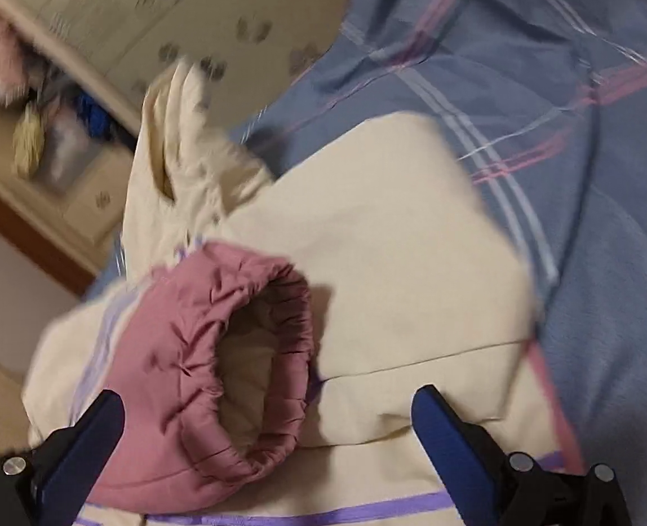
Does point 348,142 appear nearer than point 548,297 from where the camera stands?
No

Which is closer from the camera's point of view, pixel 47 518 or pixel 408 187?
pixel 47 518

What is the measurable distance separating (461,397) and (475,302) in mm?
37

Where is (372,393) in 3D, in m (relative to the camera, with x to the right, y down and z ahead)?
(0.023, 0.056, 0.143)

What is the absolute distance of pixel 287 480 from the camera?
0.452 feet

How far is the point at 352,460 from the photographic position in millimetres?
129

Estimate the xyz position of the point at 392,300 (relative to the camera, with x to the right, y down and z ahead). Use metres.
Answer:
(0.031, 0.016, 0.151)

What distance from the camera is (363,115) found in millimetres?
430

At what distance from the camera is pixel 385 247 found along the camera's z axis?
16.9 centimetres

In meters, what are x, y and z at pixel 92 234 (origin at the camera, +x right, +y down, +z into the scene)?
(-0.919, -0.136, 1.176)

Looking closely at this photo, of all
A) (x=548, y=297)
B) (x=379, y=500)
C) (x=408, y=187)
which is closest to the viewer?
(x=379, y=500)

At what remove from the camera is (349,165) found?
0.718 ft

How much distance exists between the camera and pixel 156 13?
70.3cm

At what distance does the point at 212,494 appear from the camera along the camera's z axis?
0.375 ft

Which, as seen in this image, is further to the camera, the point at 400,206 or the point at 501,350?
the point at 400,206

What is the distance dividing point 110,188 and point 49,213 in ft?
1.01

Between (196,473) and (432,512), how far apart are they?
9.4cm

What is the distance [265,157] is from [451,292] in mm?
463

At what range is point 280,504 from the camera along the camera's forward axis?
13.0 cm

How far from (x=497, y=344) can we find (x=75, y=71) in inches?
46.39

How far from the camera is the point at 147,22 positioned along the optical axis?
713 millimetres

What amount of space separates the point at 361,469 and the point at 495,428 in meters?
0.06

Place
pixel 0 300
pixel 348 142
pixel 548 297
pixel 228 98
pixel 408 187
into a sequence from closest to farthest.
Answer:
pixel 548 297
pixel 408 187
pixel 348 142
pixel 228 98
pixel 0 300
